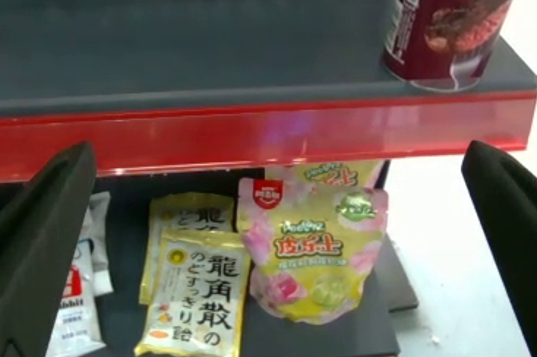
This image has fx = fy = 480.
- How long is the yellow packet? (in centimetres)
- around 18.2 cm
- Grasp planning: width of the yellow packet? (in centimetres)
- Somewhere near 12.3 cm.
